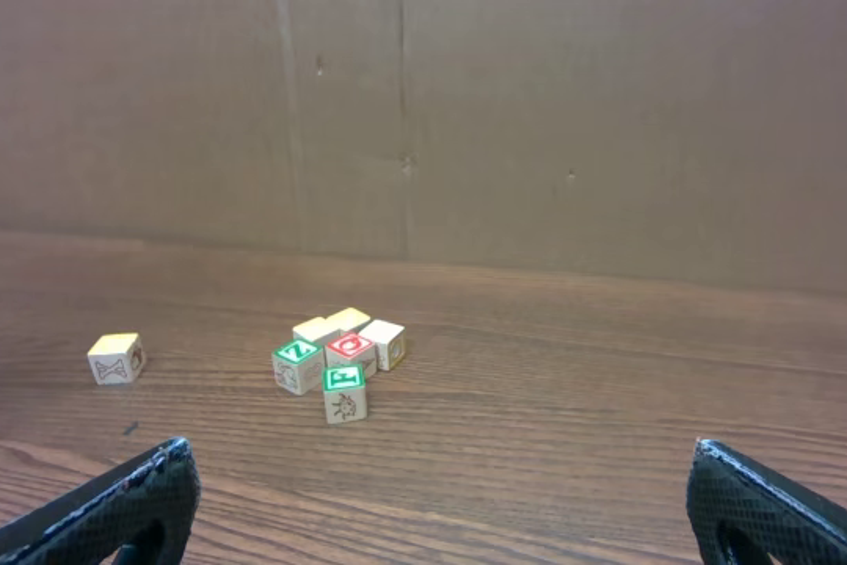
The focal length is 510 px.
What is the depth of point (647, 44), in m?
0.508
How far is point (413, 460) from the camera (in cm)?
34.5
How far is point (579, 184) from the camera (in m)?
0.577
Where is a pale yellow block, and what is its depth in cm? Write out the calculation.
Position in the image: (116, 360)
Opposite edges: (116, 333), (116, 383)
Span in pixels = 383 - 333 = 50 px
Real span ≈ 4.2 cm
Depth = focal length · real span / span in pixels = 510 · 4.2 / 50 = 42.8 cm
